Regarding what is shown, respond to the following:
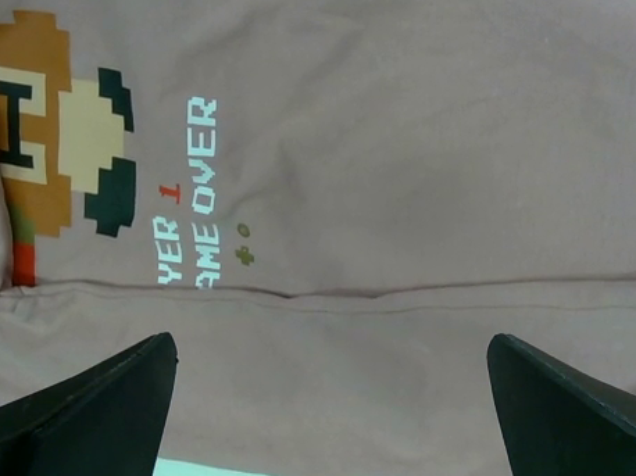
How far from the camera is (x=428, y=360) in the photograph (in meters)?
0.272

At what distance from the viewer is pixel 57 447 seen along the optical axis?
8.6cm

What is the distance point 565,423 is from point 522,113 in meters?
0.175

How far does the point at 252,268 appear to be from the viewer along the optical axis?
0.277 meters

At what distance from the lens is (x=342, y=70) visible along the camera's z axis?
0.823 ft

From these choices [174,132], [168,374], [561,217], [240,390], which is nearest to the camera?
[168,374]

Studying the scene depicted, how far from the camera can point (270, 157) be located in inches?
10.37

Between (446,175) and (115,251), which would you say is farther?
(115,251)

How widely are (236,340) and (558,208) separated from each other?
0.172 metres

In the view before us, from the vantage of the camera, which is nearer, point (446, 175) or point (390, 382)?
point (446, 175)

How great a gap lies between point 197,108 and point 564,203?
6.90 inches

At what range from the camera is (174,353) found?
15.0 centimetres

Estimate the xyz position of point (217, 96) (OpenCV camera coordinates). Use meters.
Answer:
(-0.047, -0.065, 0.262)

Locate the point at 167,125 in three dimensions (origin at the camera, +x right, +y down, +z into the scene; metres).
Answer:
(-0.072, -0.053, 0.269)

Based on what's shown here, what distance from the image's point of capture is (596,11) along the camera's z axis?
229 mm

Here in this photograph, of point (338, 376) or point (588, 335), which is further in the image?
point (338, 376)

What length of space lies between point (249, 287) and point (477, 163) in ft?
0.416

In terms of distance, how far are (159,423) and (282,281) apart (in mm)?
145

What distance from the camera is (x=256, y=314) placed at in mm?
282

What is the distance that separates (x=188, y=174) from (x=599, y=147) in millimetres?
190

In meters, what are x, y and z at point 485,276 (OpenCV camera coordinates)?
(0.080, 0.019, 0.259)

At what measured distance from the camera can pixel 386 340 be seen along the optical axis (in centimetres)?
27.4

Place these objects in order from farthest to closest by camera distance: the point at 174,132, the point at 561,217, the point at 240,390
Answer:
the point at 240,390 > the point at 174,132 > the point at 561,217
